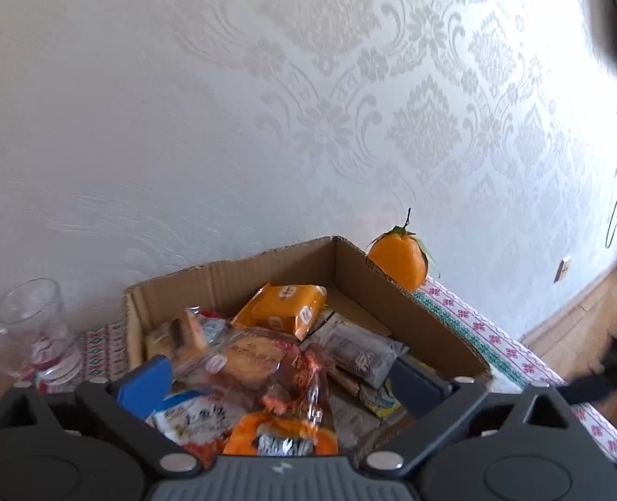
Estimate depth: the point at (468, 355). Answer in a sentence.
It's about 25.1 cm away.

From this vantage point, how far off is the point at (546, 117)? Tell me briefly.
Looks like 64.4 cm.

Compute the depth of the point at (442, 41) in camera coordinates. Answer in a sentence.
It's about 43.9 cm away.

